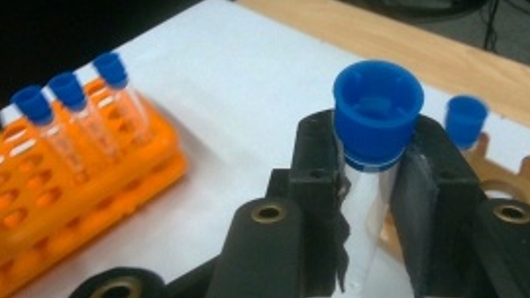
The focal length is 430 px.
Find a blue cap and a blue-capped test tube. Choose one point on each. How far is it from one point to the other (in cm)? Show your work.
Blue cap: at (377, 91), depth ≈ 7.1 cm
Blue-capped test tube: at (65, 85), depth ≈ 24.4 cm
Gap in the image plane ≈ 15.8 cm
Depth gap = 24.4 - 7.1 = 17.3 cm
Total distance = sqrt(gap in the image plane^2 + depth gap^2) = sqrt(15.8^2 + 17.3^2) = 23.4 cm
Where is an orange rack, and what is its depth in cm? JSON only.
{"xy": [4, 212], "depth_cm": 27.1}
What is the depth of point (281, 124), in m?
0.366
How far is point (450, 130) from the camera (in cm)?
17.4
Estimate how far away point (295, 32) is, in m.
0.468
